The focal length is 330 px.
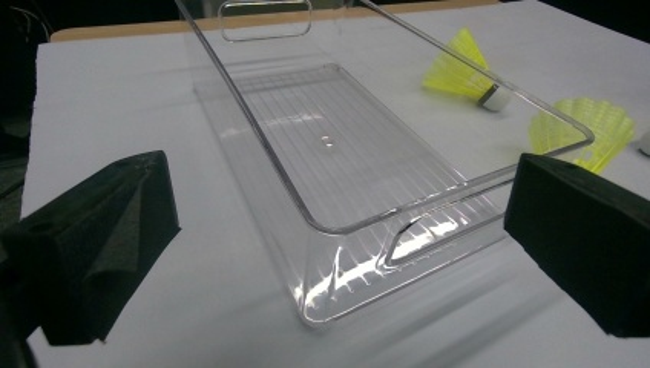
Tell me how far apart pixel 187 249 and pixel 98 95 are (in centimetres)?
18.8

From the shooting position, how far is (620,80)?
0.414 metres

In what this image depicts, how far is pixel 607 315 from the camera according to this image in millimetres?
63

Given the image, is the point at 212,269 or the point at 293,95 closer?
the point at 212,269

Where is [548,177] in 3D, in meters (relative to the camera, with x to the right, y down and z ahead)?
(0.051, -0.001, 0.075)

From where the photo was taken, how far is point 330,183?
0.229 m

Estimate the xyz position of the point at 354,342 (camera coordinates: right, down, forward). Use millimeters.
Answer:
(15, 74, 154)

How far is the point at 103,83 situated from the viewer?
0.294m

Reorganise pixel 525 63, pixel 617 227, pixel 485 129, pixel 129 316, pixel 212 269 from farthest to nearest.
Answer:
pixel 525 63 > pixel 485 129 > pixel 212 269 > pixel 129 316 > pixel 617 227

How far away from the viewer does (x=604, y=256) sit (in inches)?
2.48

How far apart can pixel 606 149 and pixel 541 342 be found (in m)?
0.171

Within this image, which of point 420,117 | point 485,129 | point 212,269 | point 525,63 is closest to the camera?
point 212,269

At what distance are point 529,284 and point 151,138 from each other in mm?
266

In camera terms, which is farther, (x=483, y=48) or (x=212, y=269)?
(x=483, y=48)

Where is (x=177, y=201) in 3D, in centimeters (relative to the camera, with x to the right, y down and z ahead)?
(-9.0, 1.1, 20.4)

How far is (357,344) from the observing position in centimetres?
15.4

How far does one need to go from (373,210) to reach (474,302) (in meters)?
0.077

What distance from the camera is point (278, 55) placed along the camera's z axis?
328 mm

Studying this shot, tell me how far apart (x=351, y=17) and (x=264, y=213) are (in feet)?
0.686

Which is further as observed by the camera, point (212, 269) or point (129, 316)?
point (212, 269)

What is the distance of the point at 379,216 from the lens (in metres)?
0.111

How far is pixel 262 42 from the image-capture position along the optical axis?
0.311 meters

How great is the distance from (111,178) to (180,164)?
17.0 cm
